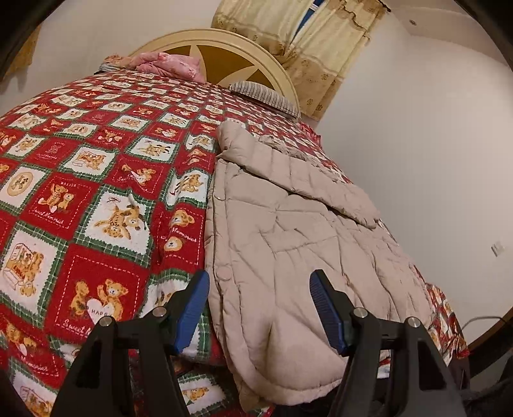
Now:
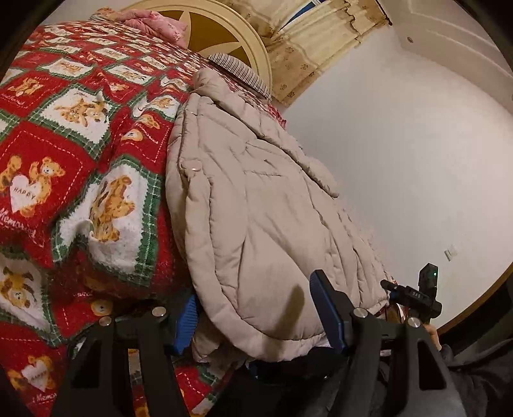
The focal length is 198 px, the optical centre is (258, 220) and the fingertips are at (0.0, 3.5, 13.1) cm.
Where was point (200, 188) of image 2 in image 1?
[232, 301]
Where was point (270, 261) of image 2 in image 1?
[294, 339]
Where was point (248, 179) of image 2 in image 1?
[277, 263]
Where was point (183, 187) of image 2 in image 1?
[220, 295]
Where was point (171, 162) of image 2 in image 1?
[208, 267]
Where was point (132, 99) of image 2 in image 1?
[162, 189]
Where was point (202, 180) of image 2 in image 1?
[233, 291]
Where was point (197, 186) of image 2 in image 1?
[229, 301]
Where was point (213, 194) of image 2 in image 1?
[242, 303]
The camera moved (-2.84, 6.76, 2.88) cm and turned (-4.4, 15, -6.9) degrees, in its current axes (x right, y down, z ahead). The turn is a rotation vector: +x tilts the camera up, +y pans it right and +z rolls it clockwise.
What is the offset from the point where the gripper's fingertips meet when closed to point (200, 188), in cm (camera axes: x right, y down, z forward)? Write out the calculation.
Same point in image 1: (232, 301)
Lens distortion: too large to triangulate
Depth by eye ~ 11.9 cm
Right of the camera = (x - centre x) * depth / focal length = (200 - 258) * 11.9 / 198 = -3.5 cm
Down from the camera = (y - centre y) * depth / focal length = (188 - 220) * 11.9 / 198 = -1.9 cm
From the fingertips = (right, down, depth) - fingertips = (-3.5, -1.9, 11.9) - (0.0, 3.5, 13.1) = (-3.5, -5.4, -1.2) cm
If I closed now, would that point be between the fingertips? no
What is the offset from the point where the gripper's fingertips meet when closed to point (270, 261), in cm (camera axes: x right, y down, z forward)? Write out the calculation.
Same point in image 1: (294, 339)
Lens distortion: too large to triangulate
Depth by eye ~ 12.6 cm
Right of the camera = (x - centre x) * depth / focal length = (270 - 258) * 12.6 / 198 = 0.8 cm
Down from the camera = (y - centre y) * depth / focal length = (261 - 220) * 12.6 / 198 = 2.6 cm
From the fingertips = (right, down, depth) - fingertips = (0.8, 2.6, 12.6) - (0.0, 3.5, 13.1) = (0.8, -0.9, -0.5) cm
If I closed now, would that point be between the fingertips? yes
